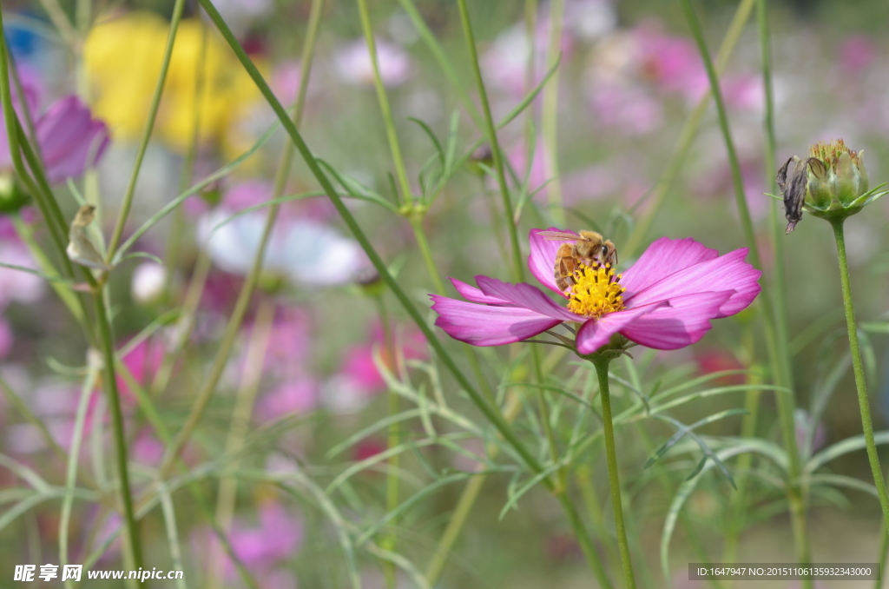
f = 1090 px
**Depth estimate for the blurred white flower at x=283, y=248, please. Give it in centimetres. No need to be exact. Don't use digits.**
forty-nine centimetres

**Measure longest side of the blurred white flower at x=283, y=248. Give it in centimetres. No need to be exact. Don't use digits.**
seven centimetres

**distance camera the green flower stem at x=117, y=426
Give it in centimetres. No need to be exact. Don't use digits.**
twenty-eight centimetres

